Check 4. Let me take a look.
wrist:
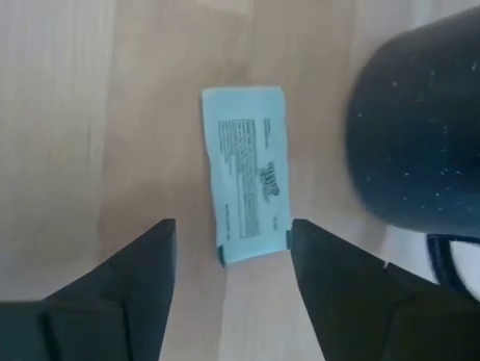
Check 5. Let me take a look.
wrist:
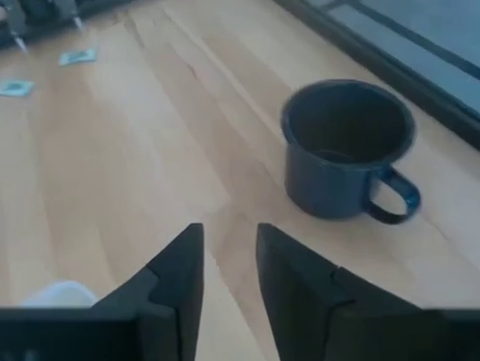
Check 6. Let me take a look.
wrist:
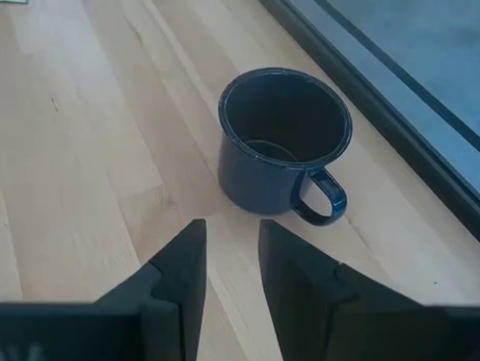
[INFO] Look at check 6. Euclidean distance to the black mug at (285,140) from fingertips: 24 cm
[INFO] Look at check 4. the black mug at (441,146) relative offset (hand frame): right by 7 cm, up by 3 cm and forward by 1 cm
